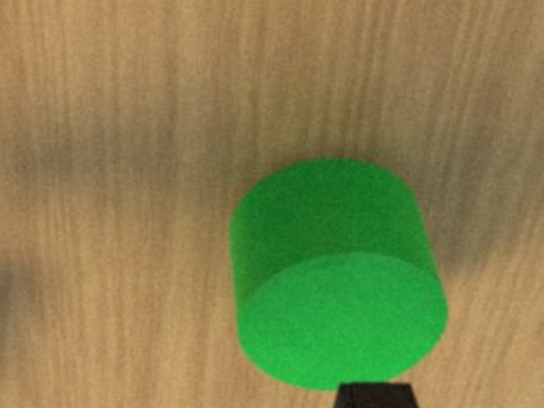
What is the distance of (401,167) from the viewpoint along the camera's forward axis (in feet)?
0.548

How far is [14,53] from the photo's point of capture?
14.4 cm

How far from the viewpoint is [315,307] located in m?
0.153

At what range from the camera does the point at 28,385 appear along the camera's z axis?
19.8cm

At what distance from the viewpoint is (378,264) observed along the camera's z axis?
5.83 inches

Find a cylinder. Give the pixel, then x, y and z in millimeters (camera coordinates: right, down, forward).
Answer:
(335, 276), at (9, 10, 149)

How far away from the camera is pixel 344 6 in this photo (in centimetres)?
14.5

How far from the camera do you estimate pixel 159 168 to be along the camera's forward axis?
0.533 feet
